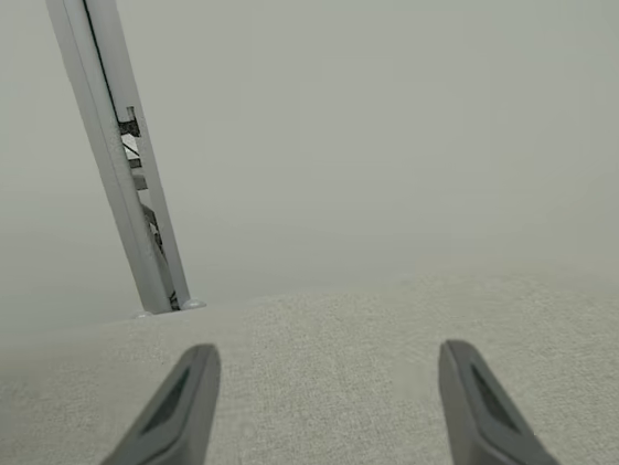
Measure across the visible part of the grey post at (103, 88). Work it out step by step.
Actual span ≈ 7.0 cm
Opposite edges: (75, 96), (135, 80)
Apparent span = √((135 - 75)² + (96 - 80)²) = 62 px
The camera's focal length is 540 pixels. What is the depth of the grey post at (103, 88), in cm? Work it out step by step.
Distance from the camera = focal length · actual span / apparent span = 540 · 7.0 / 62 = 61.0 cm
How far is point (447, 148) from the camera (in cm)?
70.8
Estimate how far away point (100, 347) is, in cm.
41.0
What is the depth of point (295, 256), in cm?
75.1
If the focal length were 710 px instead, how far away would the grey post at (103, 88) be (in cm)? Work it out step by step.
Distance from the camera = focal length · actual span / apparent span = 710 · 7.0 / 62 = 80.2 cm
